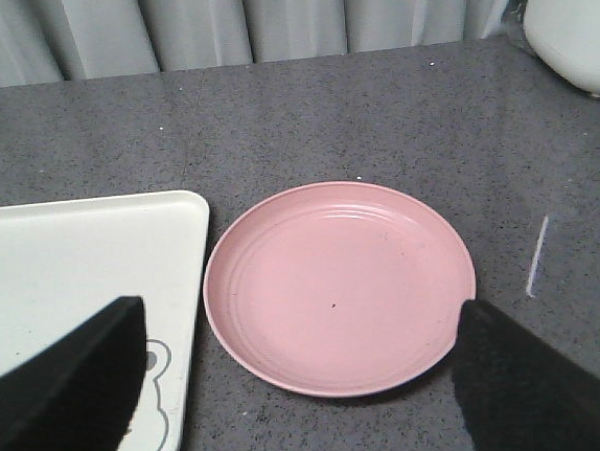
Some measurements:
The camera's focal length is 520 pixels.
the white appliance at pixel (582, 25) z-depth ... 52 cm.
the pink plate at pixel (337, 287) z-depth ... 41 cm.
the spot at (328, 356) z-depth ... 36 cm.
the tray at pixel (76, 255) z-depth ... 46 cm.
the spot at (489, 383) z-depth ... 11 cm.
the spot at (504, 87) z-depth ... 61 cm.
